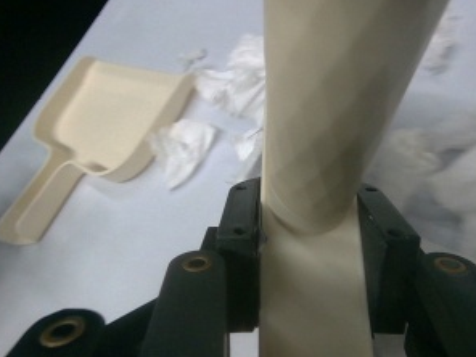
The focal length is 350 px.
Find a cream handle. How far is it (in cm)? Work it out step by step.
Pixel: (23, 224)
Edges: (10, 242), (69, 163)
Apparent size = √((69 - 10)² + (242 - 163)²) = 99 px
True size ≈ 8.0 cm
Depth = focal length · true size / apparent size = 350 · 8.0 / 99 = 28.3 cm
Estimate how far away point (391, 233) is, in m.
0.08
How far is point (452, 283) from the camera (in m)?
0.06
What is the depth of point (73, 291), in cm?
24.1
